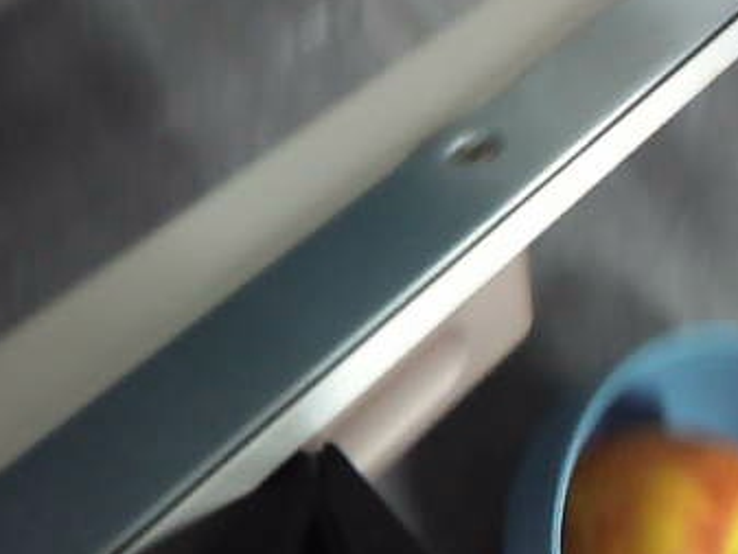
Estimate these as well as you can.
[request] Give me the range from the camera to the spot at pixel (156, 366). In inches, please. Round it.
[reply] Approximately 5 inches
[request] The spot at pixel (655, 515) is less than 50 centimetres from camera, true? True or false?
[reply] True
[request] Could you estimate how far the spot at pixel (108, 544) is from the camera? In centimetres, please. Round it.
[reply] Approximately 10 centimetres
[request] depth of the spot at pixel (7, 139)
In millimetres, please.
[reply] Approximately 198 millimetres
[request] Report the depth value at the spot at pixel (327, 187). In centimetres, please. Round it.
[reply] Approximately 15 centimetres
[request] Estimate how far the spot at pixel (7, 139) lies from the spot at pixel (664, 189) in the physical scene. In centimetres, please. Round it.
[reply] Approximately 25 centimetres
